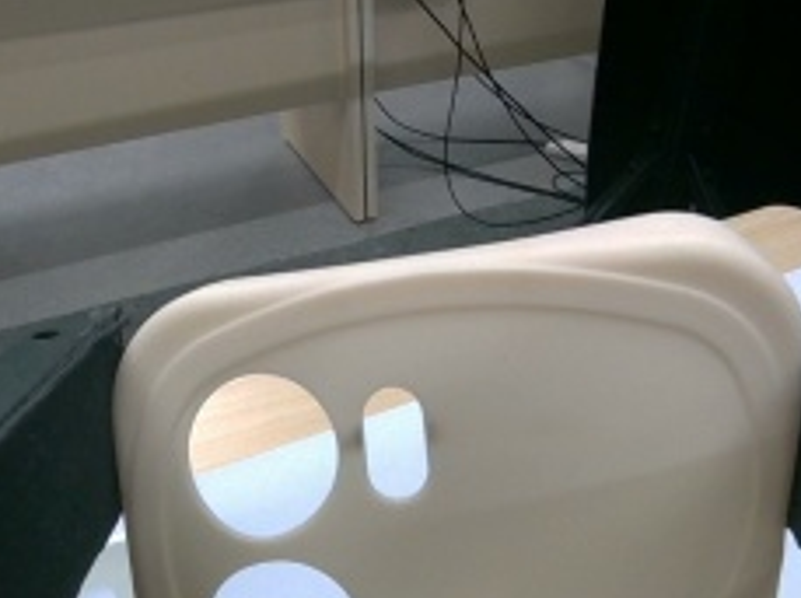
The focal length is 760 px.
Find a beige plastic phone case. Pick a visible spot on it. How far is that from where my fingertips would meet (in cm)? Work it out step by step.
Where the fingertips would meet: pixel (441, 344), depth ~ 11.4 cm
Beige plastic phone case: pixel (592, 347), depth ~ 8.3 cm
Forward = object depth - fingertip depth = 8.3 - 11.4 = -3.1 cm
Right of the fingertips ~ 1.4 cm
Down from the fingertips ~ -0.2 cm
Total distance = sqrt(forward**2 + right**2 + down**2) = sqrt((-3.1)**2 + 1.4**2 + (-0.2)**2) = 3.4 cm
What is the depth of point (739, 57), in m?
1.289
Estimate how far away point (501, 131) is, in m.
2.191
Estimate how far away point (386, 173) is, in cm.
203.5
